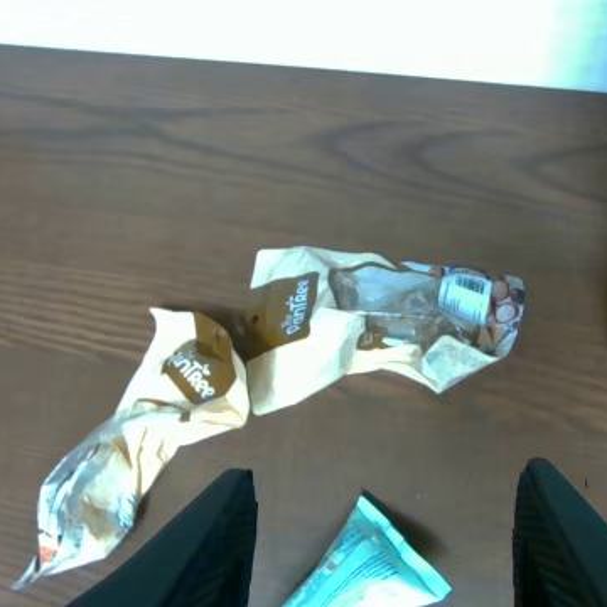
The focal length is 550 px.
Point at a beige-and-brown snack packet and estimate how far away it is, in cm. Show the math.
Pixel: (184, 403)
Endpoints: (72, 566), (222, 328)
Size in pixels = √((222 − 72)² + (566 − 328)²) = 281 px
True size ≈ 18.4 cm
Depth = focal length × true size ÷ size in pixels = 550 × 18.4 ÷ 281 = 36.0 cm
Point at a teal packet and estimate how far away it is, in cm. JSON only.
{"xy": [375, 574], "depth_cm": 34.0}
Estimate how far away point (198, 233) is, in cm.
50.3
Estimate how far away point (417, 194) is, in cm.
50.9
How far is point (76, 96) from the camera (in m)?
0.586
